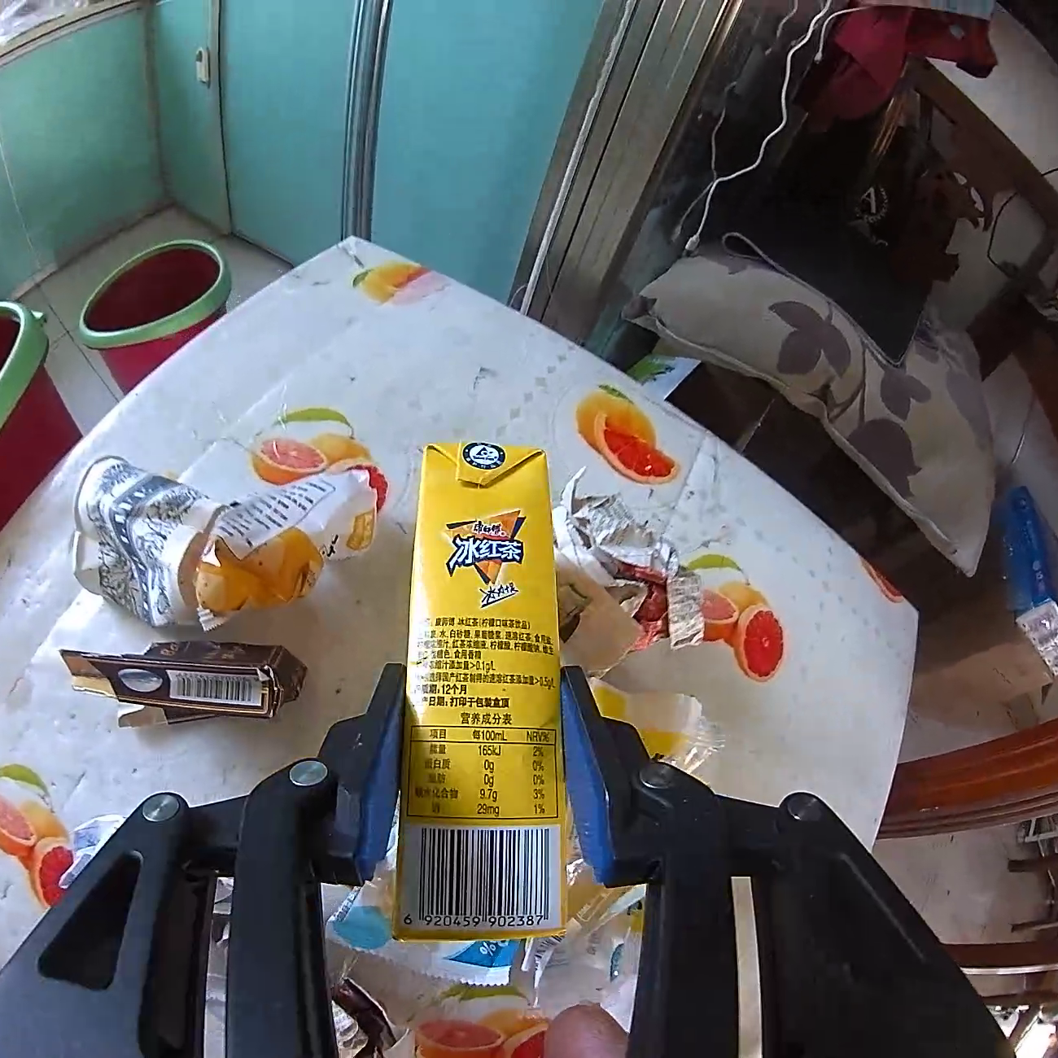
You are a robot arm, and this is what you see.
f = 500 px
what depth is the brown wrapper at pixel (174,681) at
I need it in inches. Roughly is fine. about 6 in
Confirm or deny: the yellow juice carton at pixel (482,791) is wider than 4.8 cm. no
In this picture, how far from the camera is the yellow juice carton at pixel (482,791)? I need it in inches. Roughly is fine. about 4 in
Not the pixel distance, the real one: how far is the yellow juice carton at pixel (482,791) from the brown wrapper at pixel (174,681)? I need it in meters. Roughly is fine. about 0.12 m
